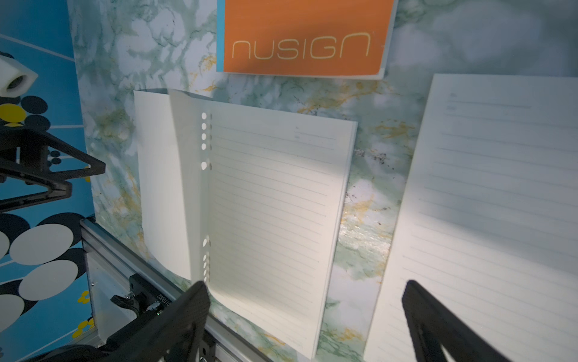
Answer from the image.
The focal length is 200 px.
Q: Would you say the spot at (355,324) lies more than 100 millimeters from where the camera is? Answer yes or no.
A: Yes.
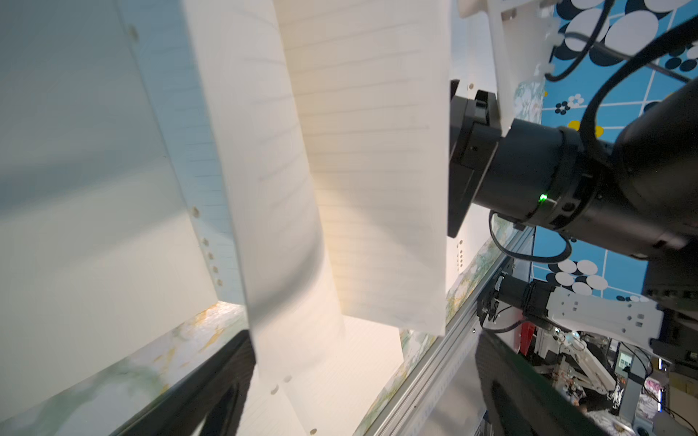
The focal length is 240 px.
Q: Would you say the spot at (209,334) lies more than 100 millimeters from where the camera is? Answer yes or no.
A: Yes.
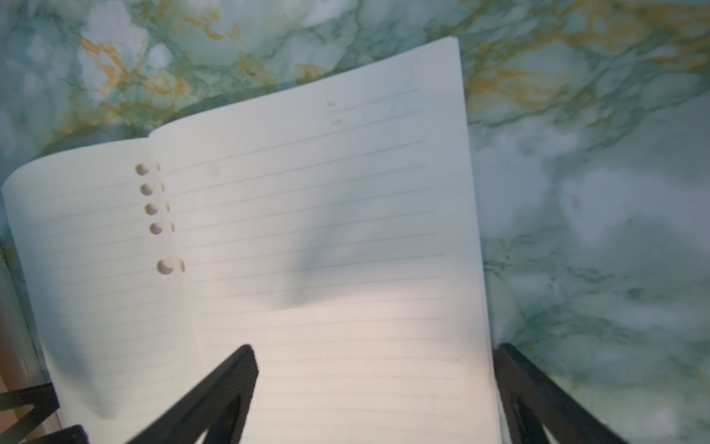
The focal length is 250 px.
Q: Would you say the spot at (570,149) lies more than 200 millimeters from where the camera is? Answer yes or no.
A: No.
